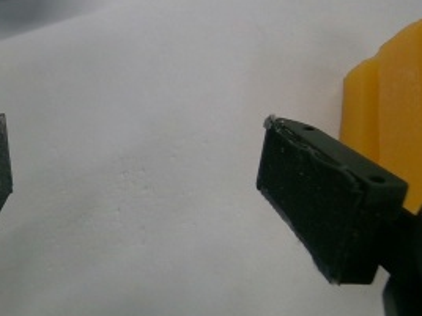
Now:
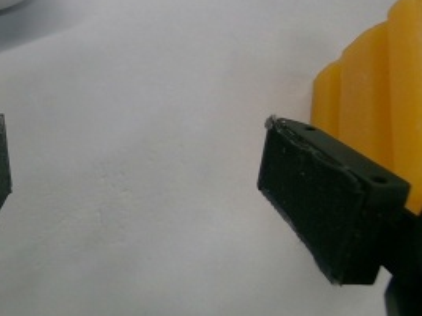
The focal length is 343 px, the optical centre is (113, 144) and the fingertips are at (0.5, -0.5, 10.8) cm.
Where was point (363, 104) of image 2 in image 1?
[409, 102]
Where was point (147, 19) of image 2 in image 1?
[169, 7]
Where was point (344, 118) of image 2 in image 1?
[384, 118]
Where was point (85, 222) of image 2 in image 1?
[103, 221]
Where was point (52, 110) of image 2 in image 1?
[69, 100]
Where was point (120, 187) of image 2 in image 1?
[141, 185]
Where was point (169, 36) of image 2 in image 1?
[192, 26]
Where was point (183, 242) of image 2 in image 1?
[208, 246]
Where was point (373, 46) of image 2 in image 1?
[420, 41]
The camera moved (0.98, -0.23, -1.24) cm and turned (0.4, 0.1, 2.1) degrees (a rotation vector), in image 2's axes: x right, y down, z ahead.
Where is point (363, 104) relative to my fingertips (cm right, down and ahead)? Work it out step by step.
Match in image 1: (409, 102)
Lens distortion: small
With the camera's turn undone = (409, 102) rotated by (-0.4, -0.1, -2.1) degrees = (406, 94)
Shift in x = 406 − 363 = 43 px
Pixels from centre = 406 − 113 = 293 px
Depth = (focal length × move right − pixels from centre × move ahead) / shift = (343 × 0.98 − 293 × (-1.24)) / 43 = (336.14 − (-363.32)) / 43 = 699.46 / 43 = 16.3 cm
Right of the camera ≈ 12.0 cm
Down from the camera ≈ -2.0 cm
From the fingertips = (right, down, depth) − fingertips = (12.0, -2.0, 16.3) − (0.5, -0.5, 10.8) = (11.5, -1.5, 5.5) cm
Would the fingertips close on that exact spot? no
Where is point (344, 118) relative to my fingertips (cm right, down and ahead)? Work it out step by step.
Match in image 1: (384, 118)
Lens distortion: small
With the camera's turn undone = (384, 118) rotated by (-0.4, -0.1, -2.1) degrees = (382, 111)
Shift in x = 382 − 344 = 38 px
Pixels from centre = 382 − 113 = 269 px
Depth = (focal length × move right − pixels from centre × move ahead) / shift = (343 × 0.98 − 269 × (-1.24)) / 38 = (336.14 − (-333.56)) / 38 = 669.7 / 38 = 17.6 cm
Right of the camera ≈ 12.0 cm
Down from the camera ≈ -1.4 cm
From the fingertips = (right, down, depth) − fingertips = (12.0, -1.4, 17.6) − (0.5, -0.5, 10.8) = (11.5, -0.9, 6.8) cm
Would the fingertips close on that exact spot? no
